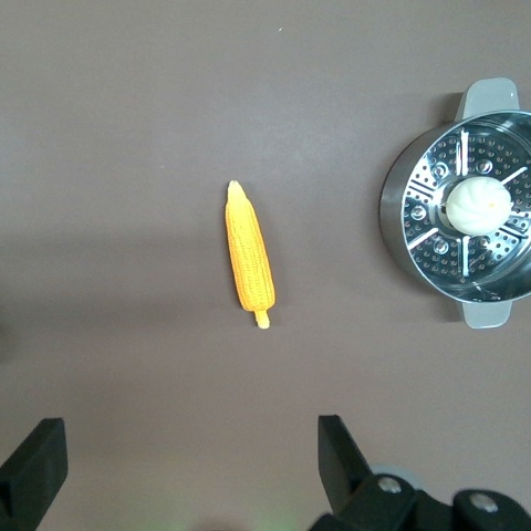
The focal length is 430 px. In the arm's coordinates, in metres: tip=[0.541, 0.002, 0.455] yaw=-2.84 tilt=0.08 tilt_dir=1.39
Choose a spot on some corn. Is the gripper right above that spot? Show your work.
Corn: pixel (247, 249)
Going straight down, the gripper lands at: (221, 250)
Error right in the image ≈ 0.035 m
Error up in the image ≈ 0.007 m
Image right, in the arm's axes = (cos(yaw), sin(yaw)) = (cos(-2.84), sin(-2.84)) = (-0.955, -0.297)
Image up, in the arm's axes = (-sin(yaw), cos(yaw)) = (0.297, -0.955)
Move = error right * image right + error up * image up = 0.035 * (-0.955, -0.297) + 0.007 * (0.297, -0.955) = (-0.031, -0.017) m
Goal = tip + move = (0.541, 0.002) + (-0.031, -0.017) = (0.510, -0.015) m
Length of the move = sqrt((-0.031)^2 + (-0.017)^2) = 0.035 m
Lined up (within 0.02 m)? 0.035 >= 0.02, so no
